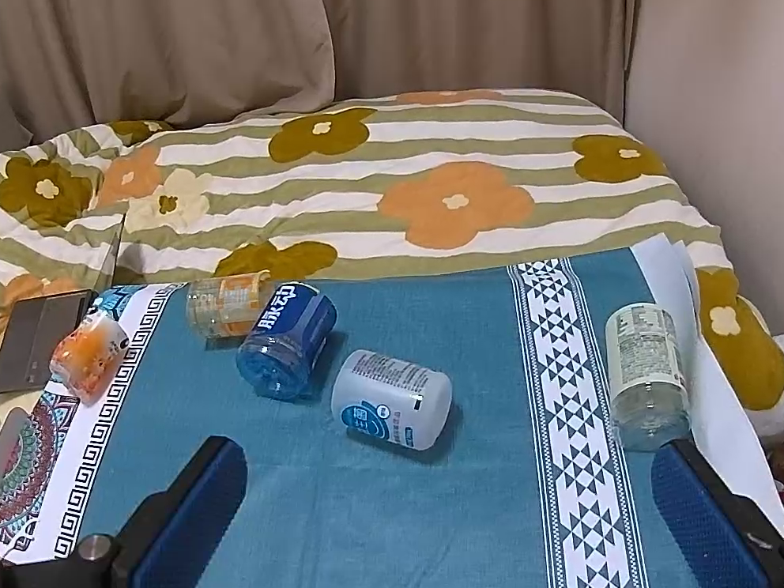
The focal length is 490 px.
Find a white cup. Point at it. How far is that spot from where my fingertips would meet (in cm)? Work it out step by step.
Where the fingertips would meet: pixel (449, 438), depth ≈ 12.9 cm
White cup: pixel (390, 397), depth ≈ 33.7 cm
Forward = object depth - fingertip depth = 33.7 - 12.9 = 20.8 cm
Right of the fingertips ≈ -4.0 cm
Down from the fingertips ≈ 2.9 cm
Distance = √(forward² + right² + down²) = √(20.8² + (-4.0)² + 2.9²) = 21.4 cm
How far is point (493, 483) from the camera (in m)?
0.346
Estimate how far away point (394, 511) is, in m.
0.332
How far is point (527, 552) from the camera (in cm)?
30.6
